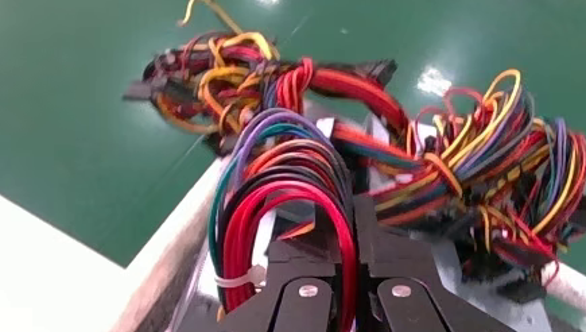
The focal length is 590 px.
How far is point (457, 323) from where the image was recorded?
10.4 centimetres

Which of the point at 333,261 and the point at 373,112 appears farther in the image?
the point at 373,112

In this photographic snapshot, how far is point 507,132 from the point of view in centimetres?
29.6

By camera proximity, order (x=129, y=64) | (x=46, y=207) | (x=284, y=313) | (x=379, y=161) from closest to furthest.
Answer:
1. (x=284, y=313)
2. (x=379, y=161)
3. (x=46, y=207)
4. (x=129, y=64)

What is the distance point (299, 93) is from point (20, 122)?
1.34 m

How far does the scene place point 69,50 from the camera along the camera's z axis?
165.4cm

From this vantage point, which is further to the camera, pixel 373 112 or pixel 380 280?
pixel 373 112

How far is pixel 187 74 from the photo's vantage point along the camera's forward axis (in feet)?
1.27

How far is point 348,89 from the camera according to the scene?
341mm

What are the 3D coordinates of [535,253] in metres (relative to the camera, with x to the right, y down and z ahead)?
(0.128, 0.046, 0.305)

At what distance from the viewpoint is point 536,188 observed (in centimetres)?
32.5

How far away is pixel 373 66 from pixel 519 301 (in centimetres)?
16.0

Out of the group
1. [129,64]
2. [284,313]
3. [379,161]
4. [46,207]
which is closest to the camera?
[284,313]

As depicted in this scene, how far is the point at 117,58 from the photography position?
5.489ft

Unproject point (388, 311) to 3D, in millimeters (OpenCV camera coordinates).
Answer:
(18, 27, 107)

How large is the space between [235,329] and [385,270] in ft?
0.12

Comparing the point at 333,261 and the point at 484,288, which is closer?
the point at 333,261

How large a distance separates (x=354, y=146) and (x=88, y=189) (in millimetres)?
1217

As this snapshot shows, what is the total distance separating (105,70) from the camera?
1638 millimetres

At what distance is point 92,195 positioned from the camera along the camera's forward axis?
4.590 ft

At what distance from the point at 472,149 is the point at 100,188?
4.072 ft

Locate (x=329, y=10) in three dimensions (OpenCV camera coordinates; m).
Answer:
(0.124, -0.521, 2.016)

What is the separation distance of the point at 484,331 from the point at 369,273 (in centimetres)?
2.9
